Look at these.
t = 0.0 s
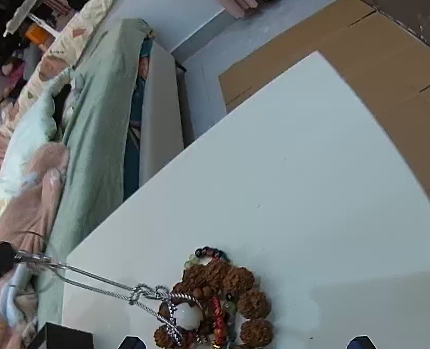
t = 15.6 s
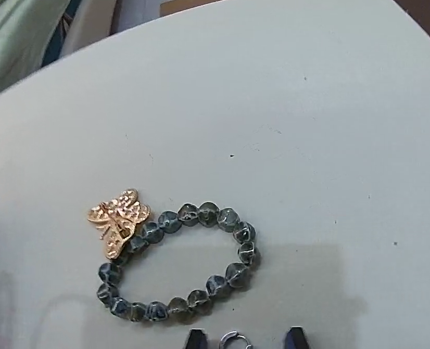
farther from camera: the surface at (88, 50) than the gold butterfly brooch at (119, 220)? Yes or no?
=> Yes.
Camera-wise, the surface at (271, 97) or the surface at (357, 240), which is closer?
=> surface at (357, 240)
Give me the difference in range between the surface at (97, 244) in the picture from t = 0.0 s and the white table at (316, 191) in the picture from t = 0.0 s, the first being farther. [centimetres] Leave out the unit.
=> 18.9
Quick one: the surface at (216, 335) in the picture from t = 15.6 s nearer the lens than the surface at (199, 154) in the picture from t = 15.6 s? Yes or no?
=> Yes.
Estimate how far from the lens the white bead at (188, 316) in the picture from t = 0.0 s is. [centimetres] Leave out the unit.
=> 19.3
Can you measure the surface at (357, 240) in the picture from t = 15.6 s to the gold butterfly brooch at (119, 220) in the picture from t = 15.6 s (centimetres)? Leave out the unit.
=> 11.3
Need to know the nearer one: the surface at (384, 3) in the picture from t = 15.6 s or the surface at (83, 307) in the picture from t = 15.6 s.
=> surface at (83, 307) in the picture from t = 15.6 s
